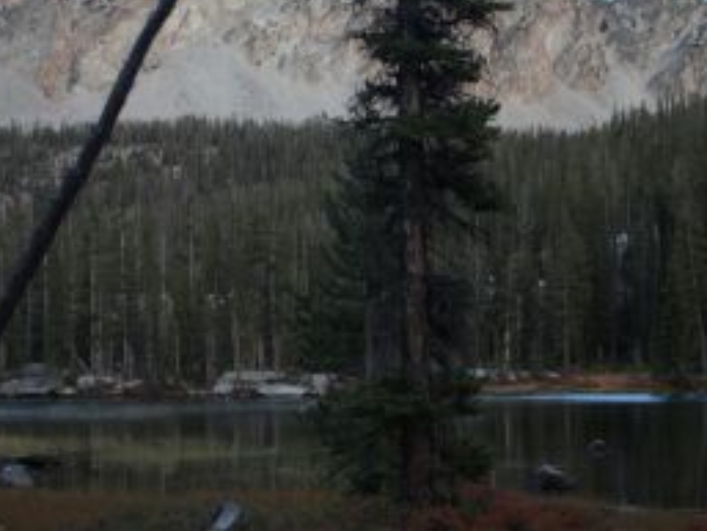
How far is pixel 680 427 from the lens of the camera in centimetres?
5193

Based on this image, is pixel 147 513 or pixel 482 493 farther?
pixel 482 493

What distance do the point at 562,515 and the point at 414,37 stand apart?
381 inches

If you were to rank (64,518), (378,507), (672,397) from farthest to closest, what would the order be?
(672,397) → (64,518) → (378,507)

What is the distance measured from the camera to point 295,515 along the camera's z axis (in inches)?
652

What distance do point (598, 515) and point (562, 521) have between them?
3.37 metres

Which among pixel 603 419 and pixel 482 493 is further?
pixel 603 419

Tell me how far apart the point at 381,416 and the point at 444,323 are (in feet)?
7.08

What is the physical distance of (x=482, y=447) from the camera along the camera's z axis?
20.3 metres

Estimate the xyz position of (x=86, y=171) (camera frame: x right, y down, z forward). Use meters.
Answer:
(-1.38, -0.48, 5.56)

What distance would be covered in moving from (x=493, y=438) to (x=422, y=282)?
32.3 meters

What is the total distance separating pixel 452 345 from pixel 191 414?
51917 mm

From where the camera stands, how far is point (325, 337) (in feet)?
105

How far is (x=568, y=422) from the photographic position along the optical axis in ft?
187

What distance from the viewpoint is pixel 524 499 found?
25.3 metres

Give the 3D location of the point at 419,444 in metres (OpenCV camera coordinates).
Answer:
(1.19, 3.18, 18.71)

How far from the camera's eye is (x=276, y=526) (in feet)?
49.2

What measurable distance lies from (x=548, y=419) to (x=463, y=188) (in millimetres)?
43400

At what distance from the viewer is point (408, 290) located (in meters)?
18.4

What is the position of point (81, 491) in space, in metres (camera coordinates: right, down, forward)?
(-7.69, 6.40, 30.16)

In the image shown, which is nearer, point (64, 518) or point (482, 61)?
point (482, 61)

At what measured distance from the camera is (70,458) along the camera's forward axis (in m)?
41.3

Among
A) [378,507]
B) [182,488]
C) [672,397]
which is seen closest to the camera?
[378,507]
